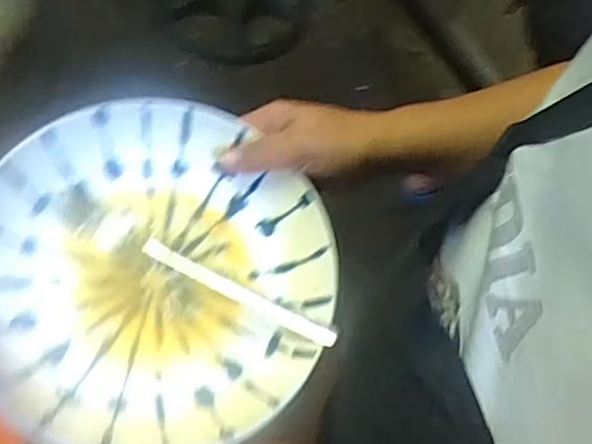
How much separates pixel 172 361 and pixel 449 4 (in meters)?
1.267

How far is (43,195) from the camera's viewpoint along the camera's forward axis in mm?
415

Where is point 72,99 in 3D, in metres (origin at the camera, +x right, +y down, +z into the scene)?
(-0.553, -0.304, 1.553)

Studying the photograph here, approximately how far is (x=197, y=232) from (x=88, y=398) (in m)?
0.126

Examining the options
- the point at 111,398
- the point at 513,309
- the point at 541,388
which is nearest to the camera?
the point at 541,388

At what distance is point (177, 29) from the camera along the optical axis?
5.356 ft

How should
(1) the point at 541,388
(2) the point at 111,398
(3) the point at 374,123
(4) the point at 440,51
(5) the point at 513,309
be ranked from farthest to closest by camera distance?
(4) the point at 440,51 → (3) the point at 374,123 → (2) the point at 111,398 → (5) the point at 513,309 → (1) the point at 541,388

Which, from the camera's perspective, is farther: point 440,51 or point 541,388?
point 440,51

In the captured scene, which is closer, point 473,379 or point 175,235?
point 473,379

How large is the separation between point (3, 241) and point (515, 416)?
1.018ft

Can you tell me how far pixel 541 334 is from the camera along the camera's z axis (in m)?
0.246

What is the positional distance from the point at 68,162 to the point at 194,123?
8.7cm

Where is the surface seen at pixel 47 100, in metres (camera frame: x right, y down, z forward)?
(-0.591, -0.290, 1.493)

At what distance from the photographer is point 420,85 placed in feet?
5.644

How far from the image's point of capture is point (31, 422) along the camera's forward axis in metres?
0.344

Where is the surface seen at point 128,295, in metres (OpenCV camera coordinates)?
(-0.110, 0.047, 0.420)

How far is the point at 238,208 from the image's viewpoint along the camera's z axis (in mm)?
451

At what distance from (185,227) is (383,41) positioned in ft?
4.221

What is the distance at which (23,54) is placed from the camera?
1391mm

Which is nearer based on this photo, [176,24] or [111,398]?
[111,398]

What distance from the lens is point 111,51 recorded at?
5.216ft

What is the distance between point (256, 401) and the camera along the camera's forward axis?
0.393 metres

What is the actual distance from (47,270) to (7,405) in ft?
0.301
